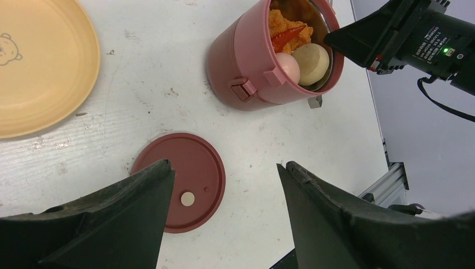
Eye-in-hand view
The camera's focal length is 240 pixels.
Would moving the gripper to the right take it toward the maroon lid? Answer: No.
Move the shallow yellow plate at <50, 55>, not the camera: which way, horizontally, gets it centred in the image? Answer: Right.
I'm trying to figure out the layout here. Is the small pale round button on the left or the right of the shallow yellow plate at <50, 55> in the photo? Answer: Right.
